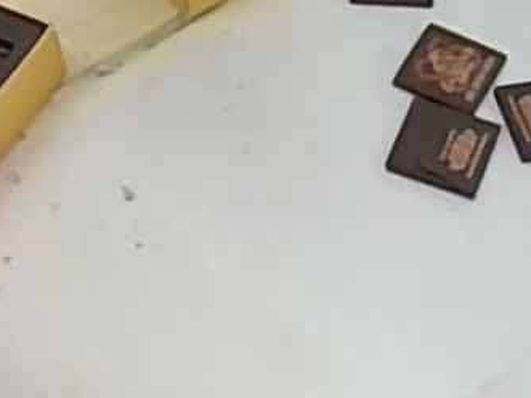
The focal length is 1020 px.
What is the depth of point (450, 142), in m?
0.38
